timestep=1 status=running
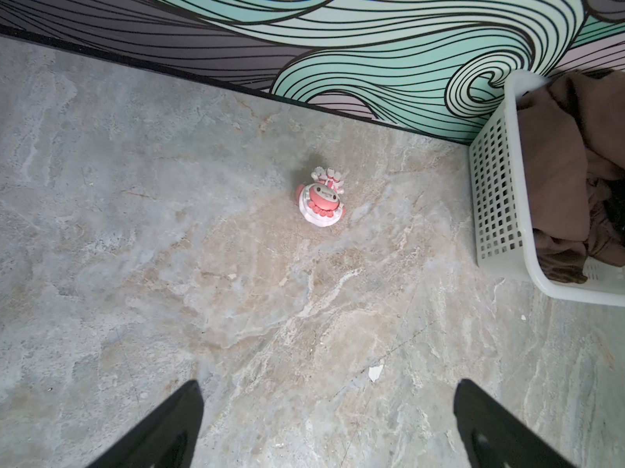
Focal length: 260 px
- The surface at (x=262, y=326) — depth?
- About 280 mm.
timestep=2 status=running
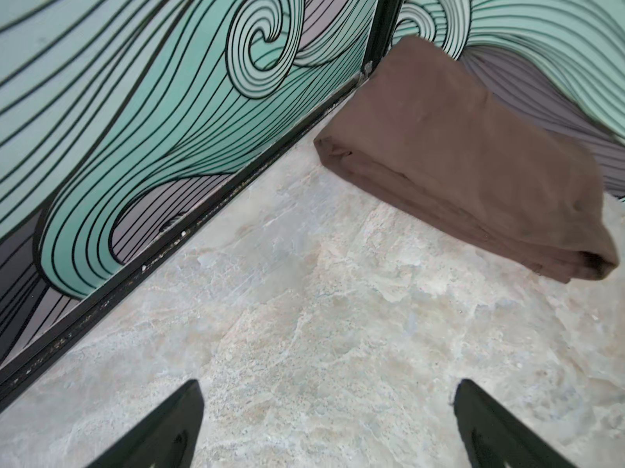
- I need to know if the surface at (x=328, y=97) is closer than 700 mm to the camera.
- Yep.
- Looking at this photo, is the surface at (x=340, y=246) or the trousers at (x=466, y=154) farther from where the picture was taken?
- The trousers at (x=466, y=154).
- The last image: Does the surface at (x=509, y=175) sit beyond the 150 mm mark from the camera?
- Yep.
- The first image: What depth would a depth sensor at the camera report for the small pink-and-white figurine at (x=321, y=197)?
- About 288 mm.
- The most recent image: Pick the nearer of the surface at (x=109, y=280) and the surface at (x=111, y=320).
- The surface at (x=111, y=320).
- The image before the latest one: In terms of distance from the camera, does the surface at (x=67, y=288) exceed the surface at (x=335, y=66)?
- Nope.
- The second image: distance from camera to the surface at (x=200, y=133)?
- About 280 mm.
